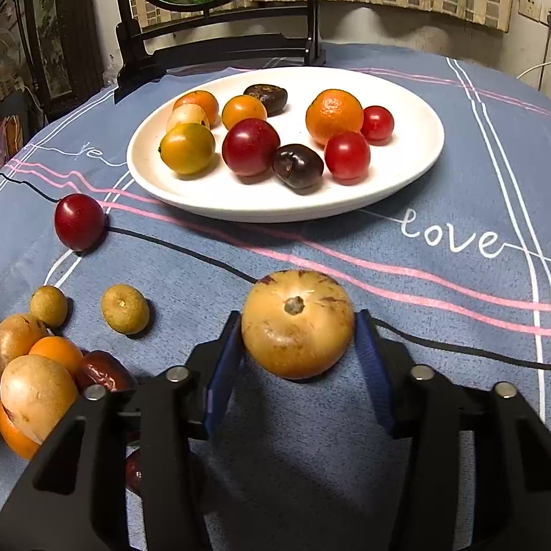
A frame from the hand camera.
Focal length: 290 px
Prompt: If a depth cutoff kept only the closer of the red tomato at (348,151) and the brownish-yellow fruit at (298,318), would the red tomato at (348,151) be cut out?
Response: yes

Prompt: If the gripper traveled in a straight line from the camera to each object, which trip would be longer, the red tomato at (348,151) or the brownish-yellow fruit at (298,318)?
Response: the red tomato

